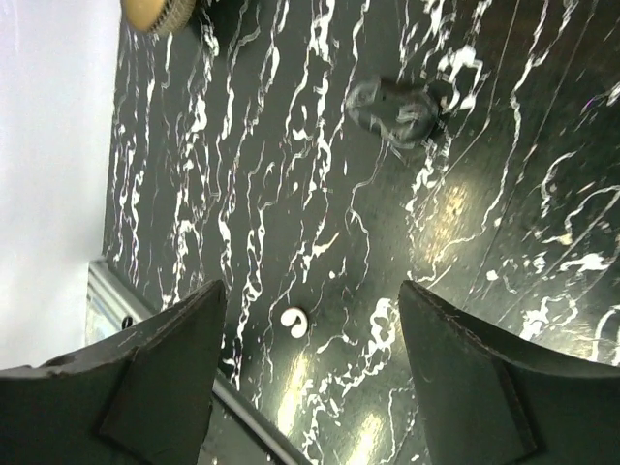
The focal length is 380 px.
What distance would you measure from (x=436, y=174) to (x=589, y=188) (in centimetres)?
9.2

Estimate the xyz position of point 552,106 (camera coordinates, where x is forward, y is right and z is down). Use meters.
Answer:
(0.224, 0.142, -0.078)

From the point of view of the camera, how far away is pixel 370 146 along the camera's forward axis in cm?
30.6

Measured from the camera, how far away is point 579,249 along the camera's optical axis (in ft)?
0.73

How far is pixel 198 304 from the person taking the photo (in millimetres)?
113

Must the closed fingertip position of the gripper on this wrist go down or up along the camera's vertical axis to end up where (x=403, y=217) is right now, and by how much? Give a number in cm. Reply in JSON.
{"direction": "up", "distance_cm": 3.4}

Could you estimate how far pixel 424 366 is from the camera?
0.11 m

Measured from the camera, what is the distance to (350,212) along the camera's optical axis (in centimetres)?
32.5

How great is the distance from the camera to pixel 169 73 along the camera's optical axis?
19.00 inches

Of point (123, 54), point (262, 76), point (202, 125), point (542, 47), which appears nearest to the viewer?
point (542, 47)

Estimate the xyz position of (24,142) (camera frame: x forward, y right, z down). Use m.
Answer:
(0.562, -0.433, -0.140)

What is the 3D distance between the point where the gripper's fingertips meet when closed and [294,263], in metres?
0.22

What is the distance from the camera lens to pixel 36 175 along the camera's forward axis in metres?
0.59

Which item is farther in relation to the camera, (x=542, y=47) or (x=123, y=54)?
(x=123, y=54)

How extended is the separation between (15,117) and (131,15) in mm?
271

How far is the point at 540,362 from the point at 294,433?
0.38 metres

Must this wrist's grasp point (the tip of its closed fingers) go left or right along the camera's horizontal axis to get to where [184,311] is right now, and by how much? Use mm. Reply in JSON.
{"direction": "left", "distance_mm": 34}

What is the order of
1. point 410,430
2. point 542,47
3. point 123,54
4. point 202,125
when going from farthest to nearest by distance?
1. point 123,54
2. point 202,125
3. point 410,430
4. point 542,47

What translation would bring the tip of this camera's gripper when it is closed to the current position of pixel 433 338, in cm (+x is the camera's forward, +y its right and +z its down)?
(-4.6, 3.5, 0.9)

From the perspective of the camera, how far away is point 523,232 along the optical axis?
0.788 feet

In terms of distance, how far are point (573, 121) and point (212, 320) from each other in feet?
0.74

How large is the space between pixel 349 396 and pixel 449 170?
0.710ft

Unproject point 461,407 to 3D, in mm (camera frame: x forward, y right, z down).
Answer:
(84, 33, 38)

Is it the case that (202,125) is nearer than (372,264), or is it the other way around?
(372,264)

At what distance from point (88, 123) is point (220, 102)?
0.32 m

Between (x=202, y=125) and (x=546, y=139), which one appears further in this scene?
(x=202, y=125)

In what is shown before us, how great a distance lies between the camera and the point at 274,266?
0.39 metres
